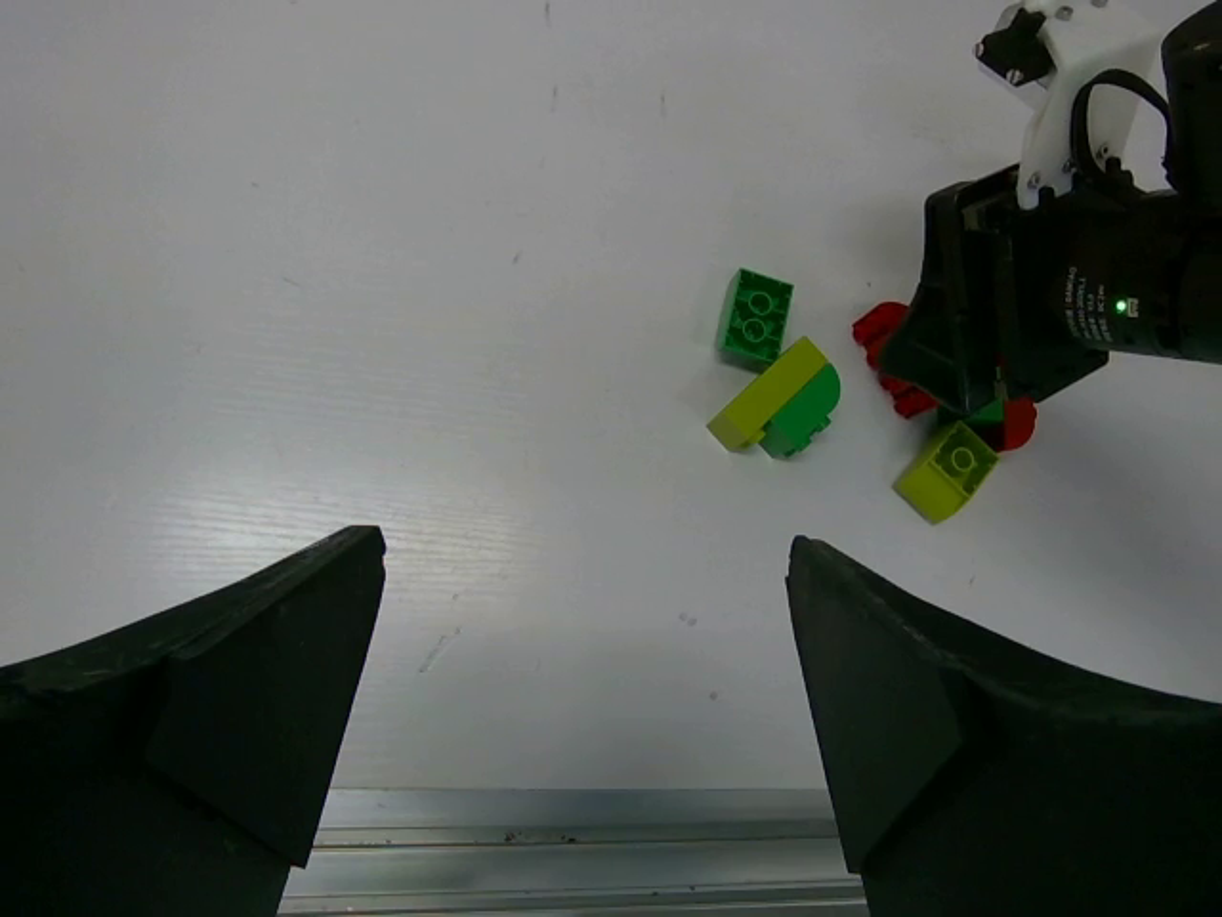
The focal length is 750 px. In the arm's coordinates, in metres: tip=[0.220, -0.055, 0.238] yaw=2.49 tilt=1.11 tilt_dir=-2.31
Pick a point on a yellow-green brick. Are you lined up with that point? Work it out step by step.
Yellow-green brick: at (739, 425)
Where the gripper would land if it went straight down: (515, 598)
Gap right in the image ≈ 0.107 m
Gap up in the image ≈ 0.086 m
Image right, in the arm's axes = (cos(yaw), sin(yaw)) = (cos(2.49), sin(2.49)) = (-0.795, 0.606)
Image up, in the arm's axes = (-sin(yaw), cos(yaw)) = (-0.606, -0.795)
Move = gap right · image right + gap up · image up = 0.107 · (-0.795, 0.606) + 0.086 · (-0.606, -0.795) = (-0.137, -0.004) m
Target = tip + move = (0.220, -0.055) + (-0.137, -0.004) = (0.083, -0.059) m
Length of the move = √((-0.137)² + (-0.004)²) = 0.137 m
Lined up (within 0.02 m)? 0.137 ≥ 0.02, so no
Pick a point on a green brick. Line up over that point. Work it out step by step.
Green brick: at (753, 316)
Where the gripper would land if it went straight down: (515, 598)
Gap right in the image ≈ 0.120 m
Gap up in the image ≈ 0.151 m
Image right, in the arm's axes = (cos(yaw), sin(yaw)) = (cos(2.49), sin(2.49)) = (-0.795, 0.606)
Image up, in the arm's axes = (-sin(yaw), cos(yaw)) = (-0.606, -0.795)
Move = gap right · image right + gap up · image up = 0.120 · (-0.795, 0.606) + 0.151 · (-0.606, -0.795) = (-0.187, -0.047) m
Target = tip + move = (0.220, -0.055) + (-0.187, -0.047) = (0.033, -0.102) m
Length of the move = √((-0.187)² + (-0.047)²) = 0.193 m
Already lined up (within 0.02 m)? 0.193 ≥ 0.02, so no
